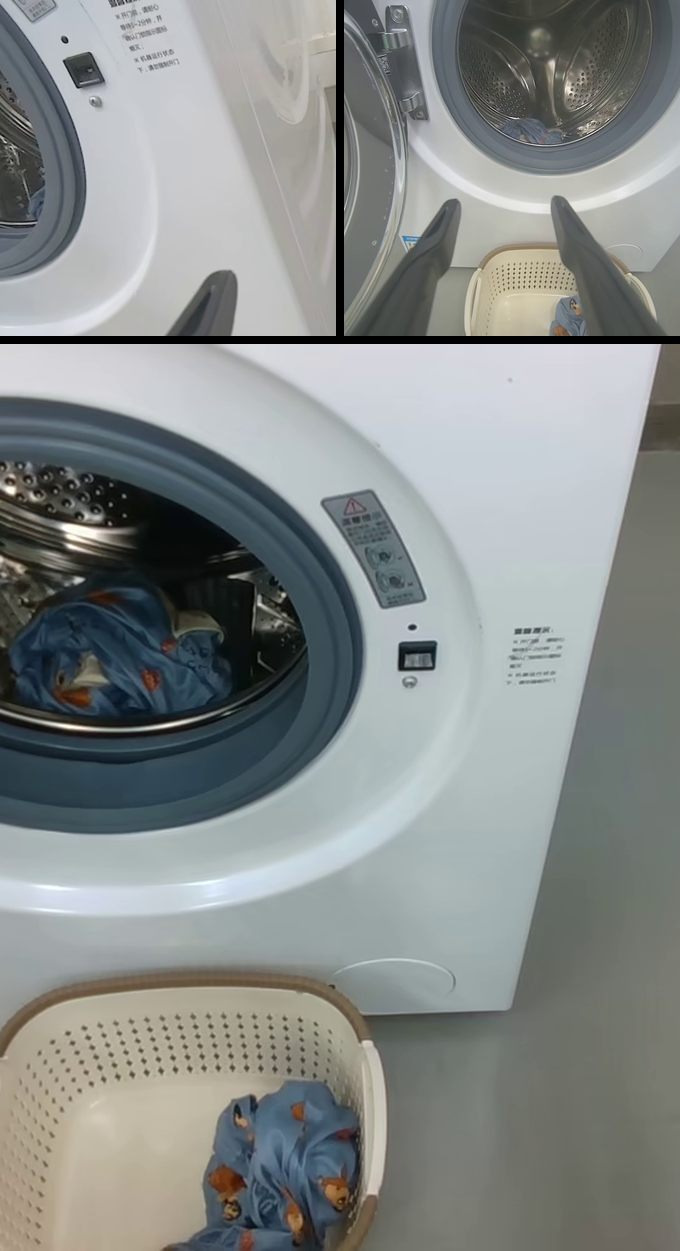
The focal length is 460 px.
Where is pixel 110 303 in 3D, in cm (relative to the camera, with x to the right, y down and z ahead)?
(-5.4, 13.2, 47.2)

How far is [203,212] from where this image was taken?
0.366 metres

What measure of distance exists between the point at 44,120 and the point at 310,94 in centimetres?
32.8

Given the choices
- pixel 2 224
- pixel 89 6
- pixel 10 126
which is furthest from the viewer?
pixel 10 126

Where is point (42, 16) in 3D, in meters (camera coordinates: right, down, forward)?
(-0.078, -0.098, 0.347)

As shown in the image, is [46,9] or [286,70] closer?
[46,9]

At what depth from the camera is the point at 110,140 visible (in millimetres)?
381

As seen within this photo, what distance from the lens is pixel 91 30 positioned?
1.110 feet

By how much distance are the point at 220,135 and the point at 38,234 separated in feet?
0.717

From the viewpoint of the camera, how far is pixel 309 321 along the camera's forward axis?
403 millimetres

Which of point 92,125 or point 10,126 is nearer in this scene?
point 92,125

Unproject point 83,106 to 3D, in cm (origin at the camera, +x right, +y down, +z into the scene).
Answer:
(-5.7, -4.4, 37.3)

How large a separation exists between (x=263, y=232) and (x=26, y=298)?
283 mm

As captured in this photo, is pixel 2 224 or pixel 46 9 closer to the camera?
pixel 46 9

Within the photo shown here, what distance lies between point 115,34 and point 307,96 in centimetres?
30.5

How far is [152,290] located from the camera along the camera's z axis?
43.3 centimetres

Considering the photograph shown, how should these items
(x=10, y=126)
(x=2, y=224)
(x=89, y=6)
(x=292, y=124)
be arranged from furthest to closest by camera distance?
(x=10, y=126) > (x=2, y=224) > (x=292, y=124) > (x=89, y=6)

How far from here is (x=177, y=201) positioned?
1.211ft

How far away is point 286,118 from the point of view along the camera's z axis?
0.448m

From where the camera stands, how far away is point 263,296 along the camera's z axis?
39.3 cm

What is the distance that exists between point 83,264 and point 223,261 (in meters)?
0.148

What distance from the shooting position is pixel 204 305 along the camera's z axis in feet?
0.310

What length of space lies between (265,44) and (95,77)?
0.156m
